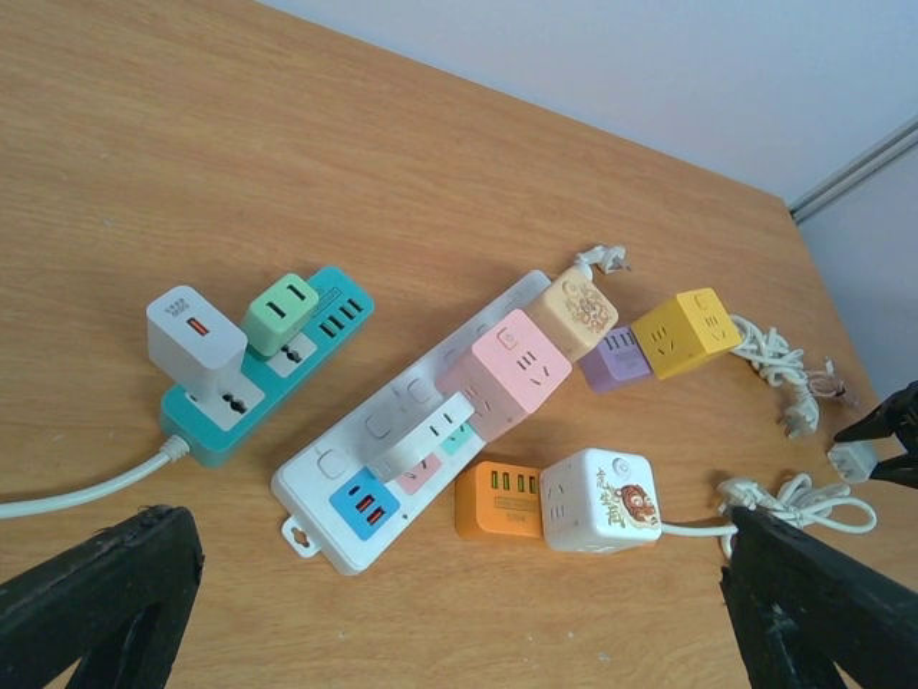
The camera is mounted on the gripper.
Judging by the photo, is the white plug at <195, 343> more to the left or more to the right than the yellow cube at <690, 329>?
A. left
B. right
A
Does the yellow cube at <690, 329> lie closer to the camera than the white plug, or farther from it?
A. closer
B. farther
B
